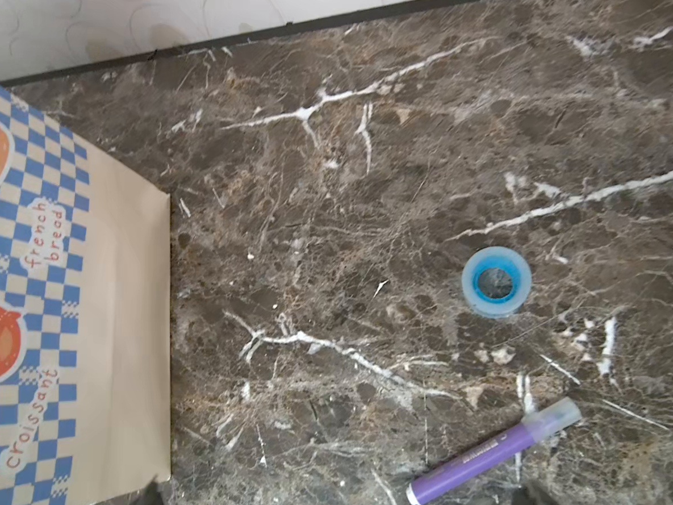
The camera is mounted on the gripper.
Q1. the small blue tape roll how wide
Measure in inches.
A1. Roughly 2.0 inches.

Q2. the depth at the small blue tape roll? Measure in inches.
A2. Roughly 11.5 inches.

